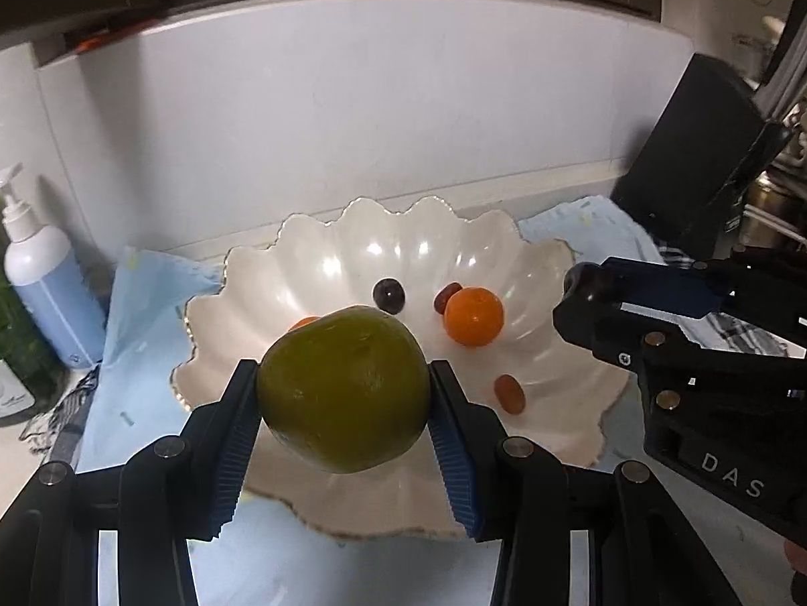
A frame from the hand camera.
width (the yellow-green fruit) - 4.3 centimeters.
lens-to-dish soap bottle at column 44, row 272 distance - 24.1 centimeters.
